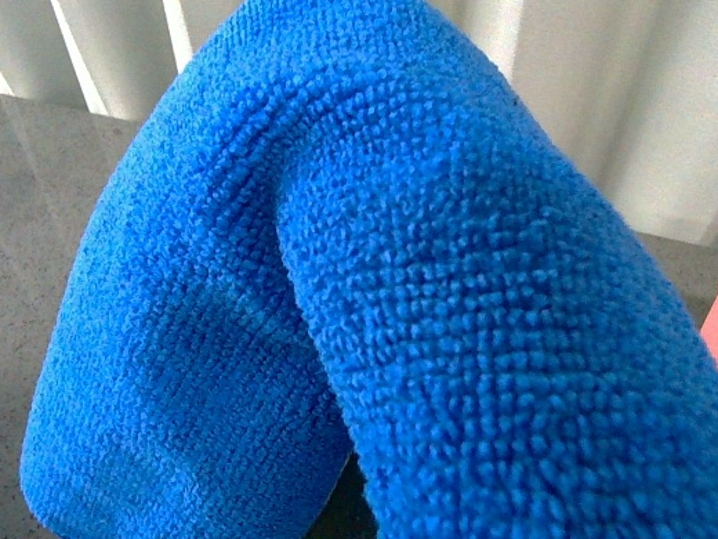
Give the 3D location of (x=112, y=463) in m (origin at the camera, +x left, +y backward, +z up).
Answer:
(0.040, -0.091, -0.032)

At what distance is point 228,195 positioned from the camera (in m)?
0.070

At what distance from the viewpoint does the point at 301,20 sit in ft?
0.251

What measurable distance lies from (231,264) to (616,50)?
0.487 metres

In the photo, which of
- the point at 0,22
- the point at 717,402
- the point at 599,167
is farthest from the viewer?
the point at 0,22

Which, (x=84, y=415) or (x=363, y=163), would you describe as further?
(x=84, y=415)

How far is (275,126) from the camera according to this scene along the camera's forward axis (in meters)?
0.068

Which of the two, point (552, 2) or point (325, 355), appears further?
point (552, 2)

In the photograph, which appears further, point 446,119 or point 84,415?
point 84,415

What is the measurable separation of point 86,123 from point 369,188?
73.8 centimetres

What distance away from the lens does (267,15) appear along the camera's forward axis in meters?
0.079

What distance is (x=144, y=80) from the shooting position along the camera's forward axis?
646 millimetres

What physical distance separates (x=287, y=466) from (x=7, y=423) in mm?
375

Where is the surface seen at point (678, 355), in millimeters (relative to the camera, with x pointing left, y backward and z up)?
(-39, -66, -10)

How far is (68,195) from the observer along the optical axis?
572mm

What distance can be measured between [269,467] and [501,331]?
0.046 m

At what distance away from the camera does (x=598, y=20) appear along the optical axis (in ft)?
1.424

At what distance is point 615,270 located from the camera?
6.7 cm

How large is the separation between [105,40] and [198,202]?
2.121ft

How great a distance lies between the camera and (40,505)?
102mm

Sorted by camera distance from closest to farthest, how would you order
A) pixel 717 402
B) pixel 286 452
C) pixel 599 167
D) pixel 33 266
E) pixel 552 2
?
pixel 717 402, pixel 286 452, pixel 552 2, pixel 33 266, pixel 599 167

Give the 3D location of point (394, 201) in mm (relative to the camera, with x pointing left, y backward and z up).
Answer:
(-4, -62, 8)
